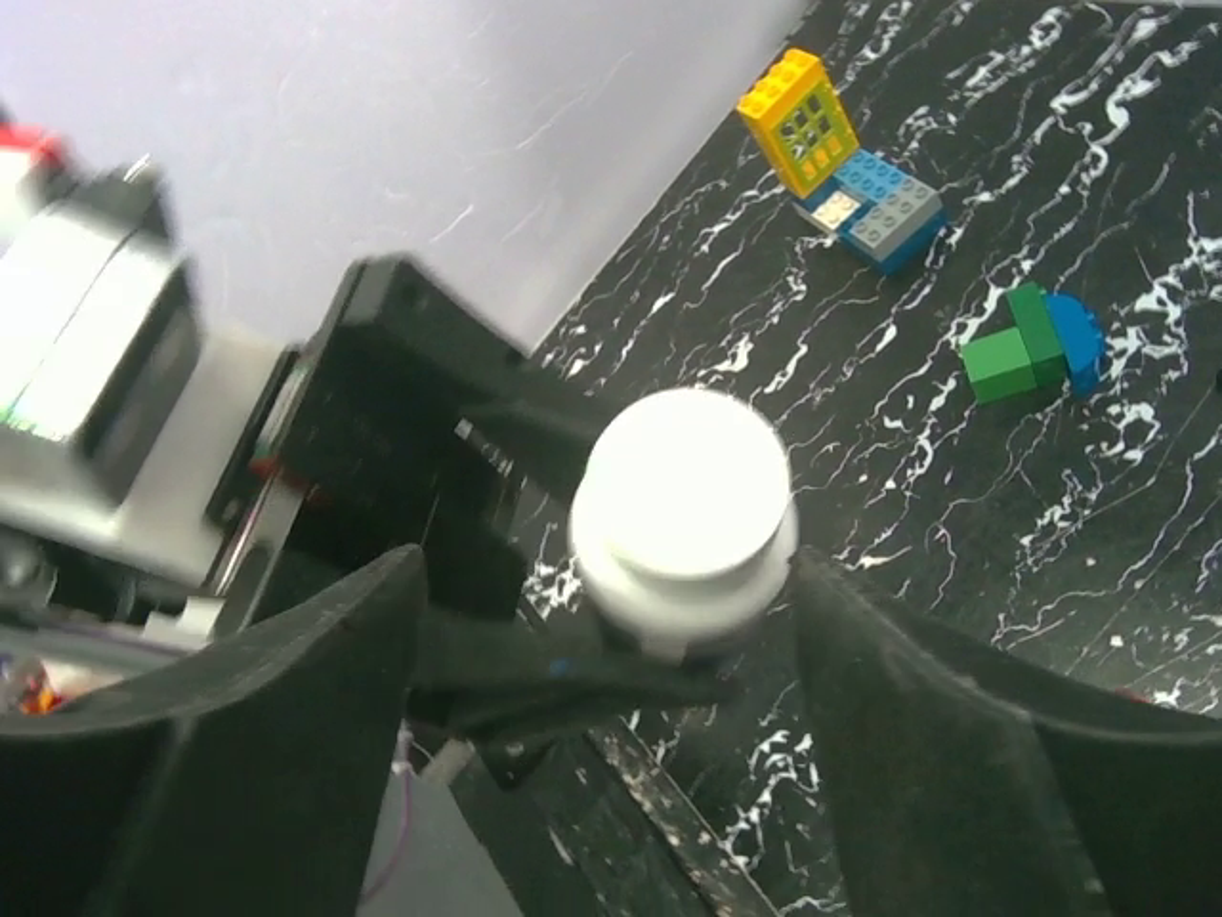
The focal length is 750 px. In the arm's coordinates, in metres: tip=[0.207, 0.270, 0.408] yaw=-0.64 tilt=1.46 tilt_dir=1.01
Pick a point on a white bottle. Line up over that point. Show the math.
White bottle: pixel (684, 516)
Where the gripper would land: (623, 577)
Gap right in the picture ≈ 0.018 m
Gap up in the picture ≈ 0.006 m
Picture right, in the arm's axes = (cos(yaw), sin(yaw)) = (cos(-0.64), sin(-0.64)) = (0.802, -0.597)
Picture up, in the arm's axes = (-sin(yaw), cos(yaw)) = (0.597, 0.802)
Move = gap right · picture right + gap up · picture up = 0.018 · (0.802, -0.597) + 0.006 · (0.597, 0.802) = (0.018, -0.006) m
Target = tip + move = (0.207, 0.270) + (0.018, -0.006) = (0.225, 0.264) m
Distance to move = √(0.018² + (-0.006)²) = 0.019 m
Lined up before moving (within 0.02 m)? 0.019 < 0.02, so yes
